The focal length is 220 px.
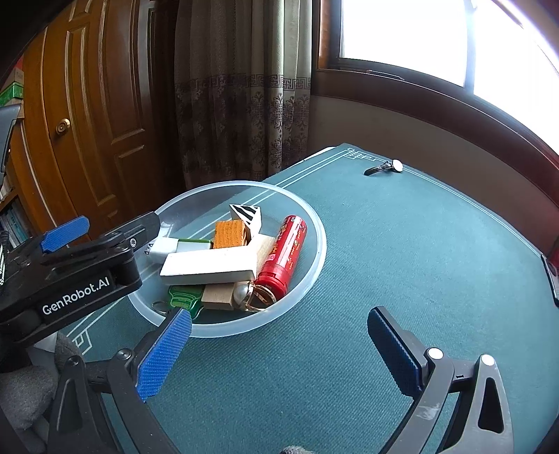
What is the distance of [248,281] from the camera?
179 mm

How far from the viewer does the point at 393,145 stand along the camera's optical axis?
58.8 centimetres

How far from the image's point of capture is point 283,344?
0.553 ft

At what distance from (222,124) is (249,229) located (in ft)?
2.33

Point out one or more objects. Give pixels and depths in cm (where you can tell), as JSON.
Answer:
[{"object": "clear bowl", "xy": [316, 223]}, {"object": "bench", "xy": [419, 261], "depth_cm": 23.1}]

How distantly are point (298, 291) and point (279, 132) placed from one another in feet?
2.27

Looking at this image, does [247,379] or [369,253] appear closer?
[247,379]

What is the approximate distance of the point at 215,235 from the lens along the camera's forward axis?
0.684 feet

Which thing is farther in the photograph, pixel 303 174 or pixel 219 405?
pixel 303 174

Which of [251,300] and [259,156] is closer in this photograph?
[251,300]

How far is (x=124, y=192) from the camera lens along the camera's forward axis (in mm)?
845

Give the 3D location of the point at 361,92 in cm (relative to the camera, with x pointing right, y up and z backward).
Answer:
(27.2, 51.7, -55.3)

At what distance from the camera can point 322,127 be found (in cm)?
72.5

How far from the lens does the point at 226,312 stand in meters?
0.19

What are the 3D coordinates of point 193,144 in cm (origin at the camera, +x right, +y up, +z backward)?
(-39.6, 45.6, -84.2)

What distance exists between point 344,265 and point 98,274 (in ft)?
0.73

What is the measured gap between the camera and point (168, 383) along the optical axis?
136 mm

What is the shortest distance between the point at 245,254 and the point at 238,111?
77.1 cm
